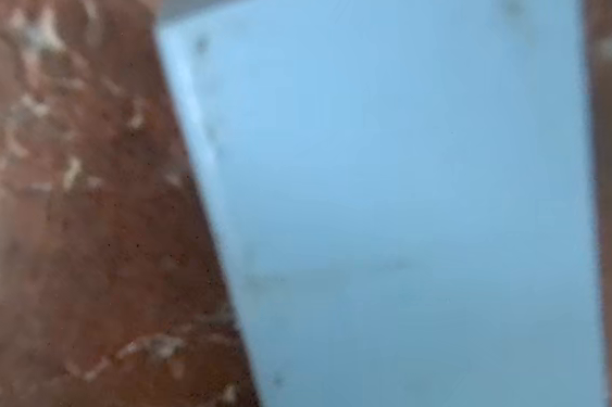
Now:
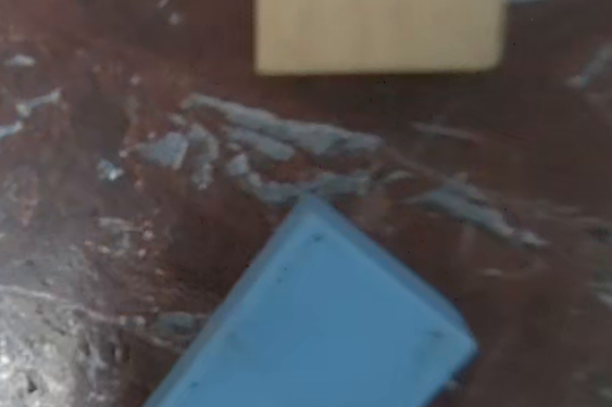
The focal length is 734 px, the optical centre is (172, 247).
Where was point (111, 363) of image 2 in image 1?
[74, 45]
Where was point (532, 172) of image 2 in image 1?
out of view
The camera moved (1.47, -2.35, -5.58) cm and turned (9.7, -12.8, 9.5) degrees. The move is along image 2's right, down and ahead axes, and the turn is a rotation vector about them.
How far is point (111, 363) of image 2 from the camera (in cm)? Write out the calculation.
In image 1: (74, 45)
Lens distortion: small, but non-square pixels can throw off triangulation
Depth by eye ≈ 12.4 cm
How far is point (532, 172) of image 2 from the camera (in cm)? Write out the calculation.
In image 1: out of view, so can't triangulate
Depth by eye ≈ 10.6 cm
